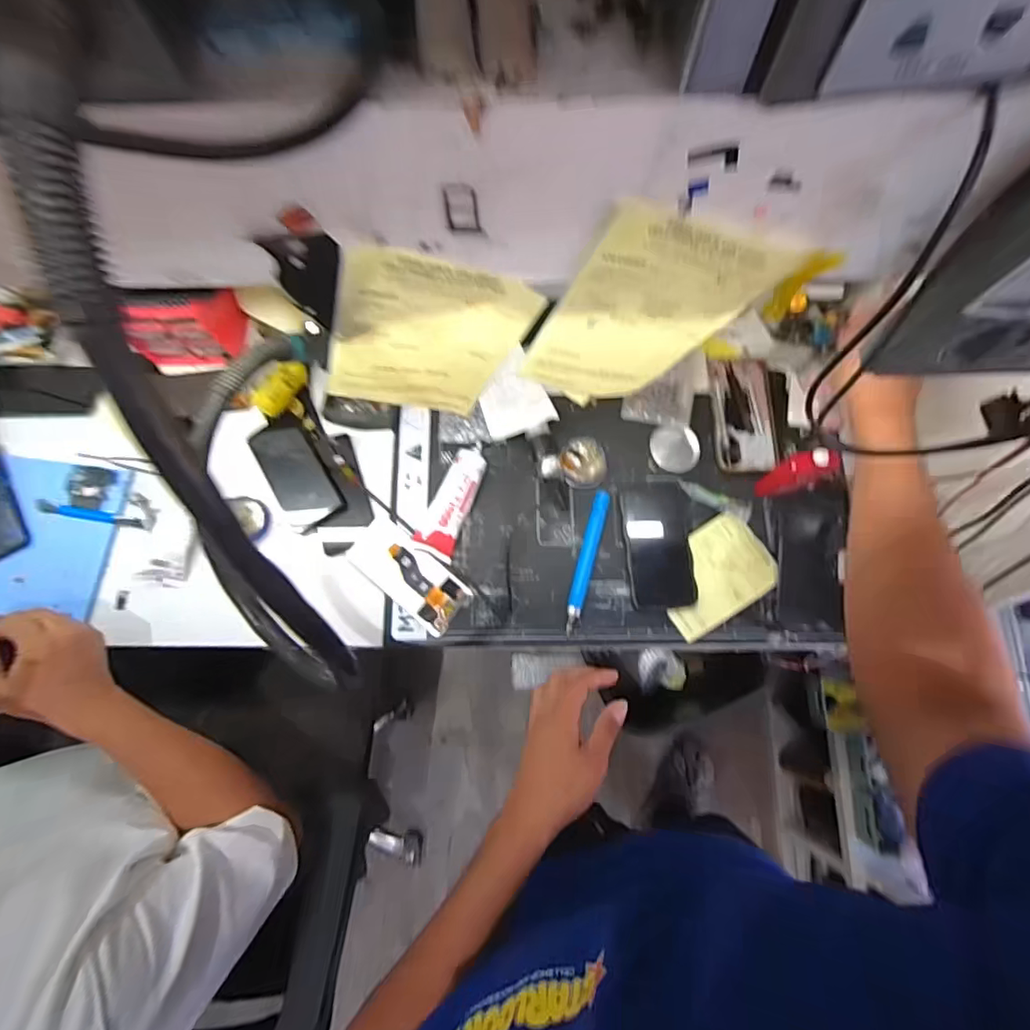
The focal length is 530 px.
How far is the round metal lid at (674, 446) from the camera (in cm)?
71.2
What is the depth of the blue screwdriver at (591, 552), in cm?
67.3
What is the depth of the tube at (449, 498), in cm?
68.5
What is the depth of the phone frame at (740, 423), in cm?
71.8
